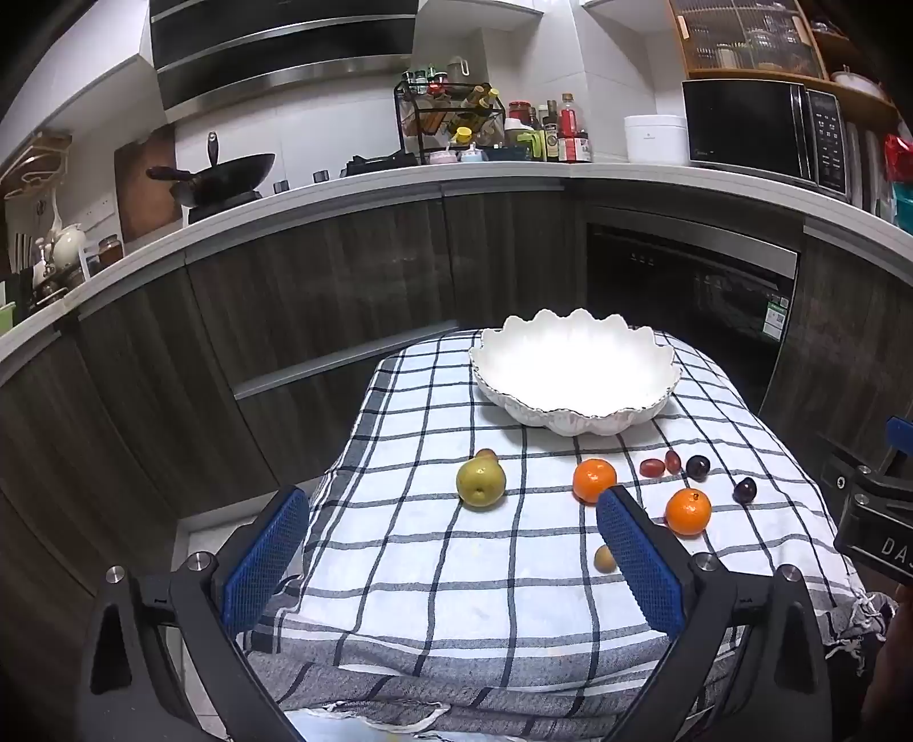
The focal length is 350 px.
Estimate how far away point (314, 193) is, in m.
0.58
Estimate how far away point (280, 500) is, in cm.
9.1
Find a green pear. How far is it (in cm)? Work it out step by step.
Position in the image: (480, 478)
Endpoints: (460, 497), (501, 466)
Size in the image = √((501 - 460)² + (497 - 466)²) = 51 px
True size ≈ 4.8 cm
Depth = focal length · true size / size in the image = 350 · 4.8 / 51 = 32.9 cm
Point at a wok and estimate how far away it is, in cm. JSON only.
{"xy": [217, 184], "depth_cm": 62.0}
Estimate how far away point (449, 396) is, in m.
0.50
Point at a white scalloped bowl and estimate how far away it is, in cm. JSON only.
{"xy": [575, 374], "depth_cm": 50.8}
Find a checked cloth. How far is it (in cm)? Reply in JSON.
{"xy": [426, 607], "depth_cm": 24.3}
